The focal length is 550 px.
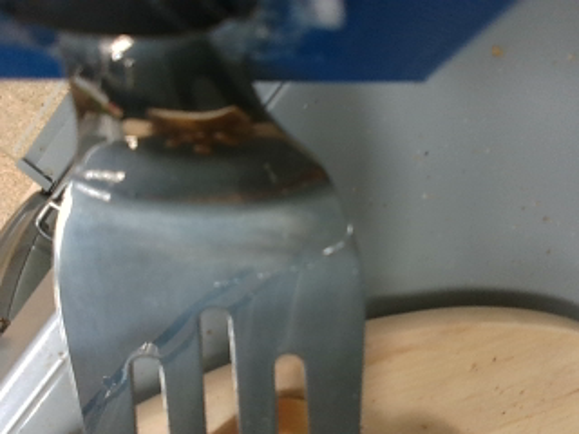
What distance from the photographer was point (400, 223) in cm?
13.7

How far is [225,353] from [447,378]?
5.5 centimetres

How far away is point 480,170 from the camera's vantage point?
0.442ft

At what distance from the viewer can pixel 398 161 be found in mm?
132

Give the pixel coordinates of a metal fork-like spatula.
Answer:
(208, 235)

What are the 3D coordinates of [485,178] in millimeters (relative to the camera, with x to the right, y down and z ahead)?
(46, -9, 136)

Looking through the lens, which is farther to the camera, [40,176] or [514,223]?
[40,176]

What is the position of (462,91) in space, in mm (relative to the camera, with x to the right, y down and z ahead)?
(38, -28, 128)

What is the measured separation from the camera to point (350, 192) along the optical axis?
5.24 inches

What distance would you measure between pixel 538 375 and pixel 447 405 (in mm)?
23

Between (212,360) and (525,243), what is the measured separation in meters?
0.09

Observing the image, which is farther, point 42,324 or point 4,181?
point 4,181

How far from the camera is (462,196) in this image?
137 millimetres

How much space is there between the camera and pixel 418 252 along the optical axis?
0.14 meters

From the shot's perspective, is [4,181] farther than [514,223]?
Yes

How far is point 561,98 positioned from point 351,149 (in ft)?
0.17

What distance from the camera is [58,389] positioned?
0.14 meters

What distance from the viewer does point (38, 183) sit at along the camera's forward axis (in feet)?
0.99
